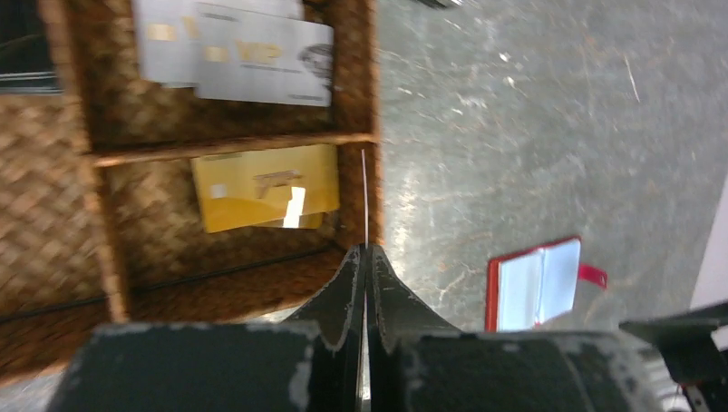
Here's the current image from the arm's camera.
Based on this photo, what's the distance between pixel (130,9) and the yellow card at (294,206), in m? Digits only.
0.153
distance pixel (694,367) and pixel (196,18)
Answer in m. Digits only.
0.526
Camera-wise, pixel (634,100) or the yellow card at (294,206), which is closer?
yellow card at (294,206)
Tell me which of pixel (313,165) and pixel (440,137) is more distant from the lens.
pixel (440,137)
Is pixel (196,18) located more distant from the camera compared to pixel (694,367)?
no
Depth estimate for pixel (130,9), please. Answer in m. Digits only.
0.232
